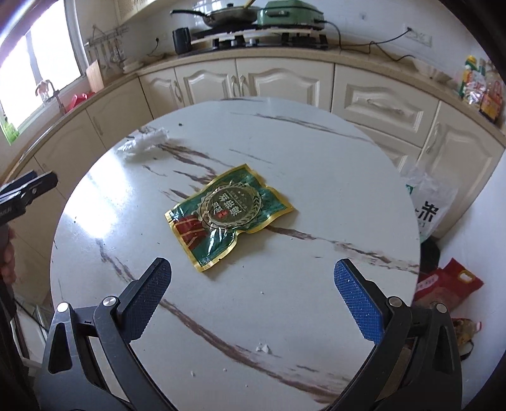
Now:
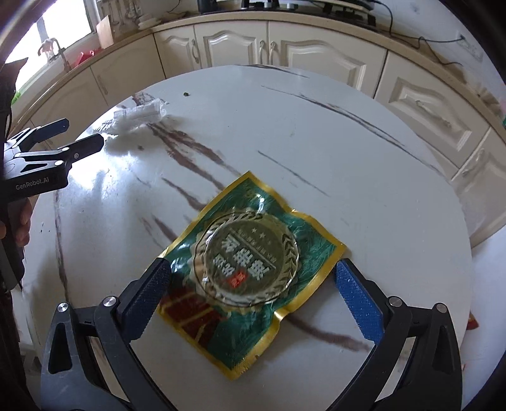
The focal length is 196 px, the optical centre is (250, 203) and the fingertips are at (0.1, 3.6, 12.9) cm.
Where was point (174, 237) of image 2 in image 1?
[186, 196]
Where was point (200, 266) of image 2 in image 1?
[203, 207]
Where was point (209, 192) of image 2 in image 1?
[203, 172]
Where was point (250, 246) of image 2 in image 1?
[234, 199]
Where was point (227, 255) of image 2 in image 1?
[220, 202]
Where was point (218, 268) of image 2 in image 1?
[214, 208]
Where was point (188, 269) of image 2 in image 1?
[197, 207]
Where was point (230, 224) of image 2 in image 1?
[226, 188]
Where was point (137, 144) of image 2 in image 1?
[152, 157]
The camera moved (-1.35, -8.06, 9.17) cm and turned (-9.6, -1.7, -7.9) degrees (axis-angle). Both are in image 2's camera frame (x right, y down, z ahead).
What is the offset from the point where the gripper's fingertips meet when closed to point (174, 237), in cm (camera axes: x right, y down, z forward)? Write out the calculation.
In image 1: (186, 196)
Lens distortion: small
With the camera's turn undone = (186, 196) rotated by (9.6, 1.7, 7.9) degrees = (195, 154)
Shift in y = 154 - 237 = -83 px
Pixels from centre = 154 - 203 = -49 px
Depth = (focal length * move down - pixels from centre * move ahead) / shift = (196 * (-8.06) - (-49) * 9.17) / (-83) = (-1579.76 - (-449.33)) / (-83) = -1130.43 / (-83) = 13.6 cm
Right of the camera: about -5.7 cm
Down from the camera: about 2.5 cm
Offset = (right, down, depth) - fingertips = (-5.7, 2.5, 13.6) - (0.1, 3.6, 12.9) = (-5.8, -1.1, 0.7) cm
Between the fingers? no
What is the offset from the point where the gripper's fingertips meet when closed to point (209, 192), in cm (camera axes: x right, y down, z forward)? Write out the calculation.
In image 1: (203, 172)
Lens distortion: small
With the camera's turn undone = (203, 172) rotated by (9.6, 1.7, 7.9) degrees = (214, 131)
Shift in y = 131 - 192 = -61 px
Pixels from centre = 131 - 203 = -72 px
Depth = (focal length * move down - pixels from centre * move ahead) / shift = (196 * (-8.06) - (-72) * 9.17) / (-61) = (-1579.76 - (-660.24)) / (-61) = -919.52 / (-61) = 15.1 cm
Right of the camera = (x - centre x) * depth / focal length = (209 - 250) * 15.1 / 196 = -3.2 cm
Down from the camera = (y - centre y) * depth / focal length = (192 - 203) * 15.1 / 196 = -0.8 cm
Offset = (right, down, depth) - fingertips = (-3.2, -0.8, 15.1) - (0.1, 3.6, 12.9) = (-3.3, -4.4, 2.2) cm
Between the fingers? no
